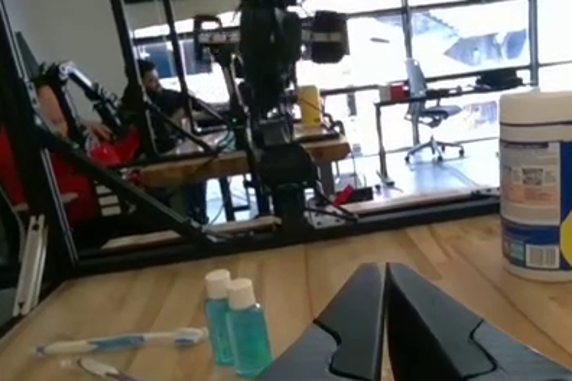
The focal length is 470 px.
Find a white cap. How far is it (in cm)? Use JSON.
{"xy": [218, 277], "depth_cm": 42.9}
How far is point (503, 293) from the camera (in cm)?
51.5
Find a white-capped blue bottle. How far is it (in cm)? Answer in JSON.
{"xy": [247, 313], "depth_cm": 40.4}
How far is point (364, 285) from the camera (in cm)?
9.1
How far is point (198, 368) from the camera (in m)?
0.445
